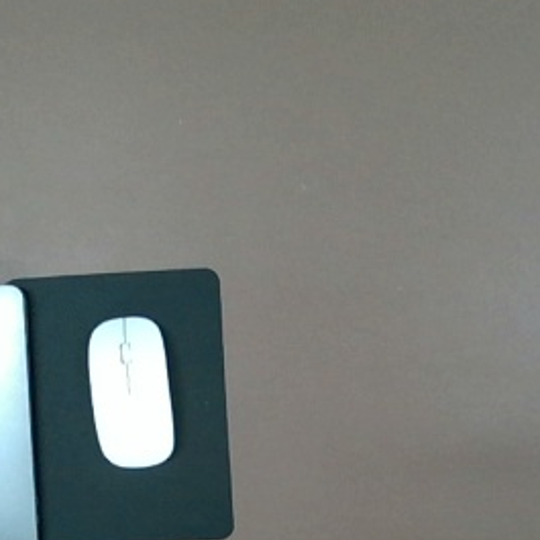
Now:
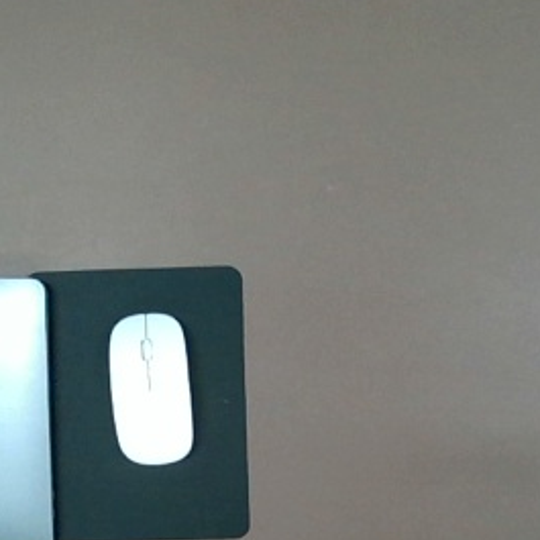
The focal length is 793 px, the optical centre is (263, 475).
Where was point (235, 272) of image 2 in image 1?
[212, 274]
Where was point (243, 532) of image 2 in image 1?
[227, 533]
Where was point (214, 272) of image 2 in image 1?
[192, 274]
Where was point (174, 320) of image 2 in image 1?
[152, 324]
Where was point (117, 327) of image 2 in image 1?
[95, 331]
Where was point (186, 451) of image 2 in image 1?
[168, 453]
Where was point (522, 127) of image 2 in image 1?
[494, 122]
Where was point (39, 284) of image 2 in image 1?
[18, 290]
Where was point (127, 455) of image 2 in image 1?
[109, 459]
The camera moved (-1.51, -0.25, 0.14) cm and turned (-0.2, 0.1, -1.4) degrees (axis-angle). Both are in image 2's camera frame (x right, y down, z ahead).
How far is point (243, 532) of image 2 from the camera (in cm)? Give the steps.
Same point in image 1: (227, 533)
Lens distortion: small
Corrected for the turn = (227, 533) rotated by (0.2, -0.1, 1.4) degrees = (224, 529)
Disparity in x = 224 - 243 = -19 px
Pixels from centre = 224 - 263 = -39 px
Depth = (focal length * move right - pixels from centre * move ahead) / disparity = (793 * (-1.51) - (-39) * 0.14) / (-19) = (-1197.43 - (-5.46)) / (-19) = -1191.97 / (-19) = 62.7 cm
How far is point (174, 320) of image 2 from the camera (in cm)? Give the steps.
Same point in image 1: (152, 324)
Lens distortion: small
Corrected for the turn = (152, 324) rotated by (0.2, -0.1, 1.4) degrees = (154, 318)
Disparity in x = 154 - 174 = -20 px
Pixels from centre = 154 - 263 = -109 px
Depth = (focal length * move right - pixels from centre * move ahead) / disparity = (793 * (-1.51) - (-109) * 0.14) / (-20) = (-1197.43 - (-15.26)) / (-20) = -1182.17 / (-20) = 59.1 cm
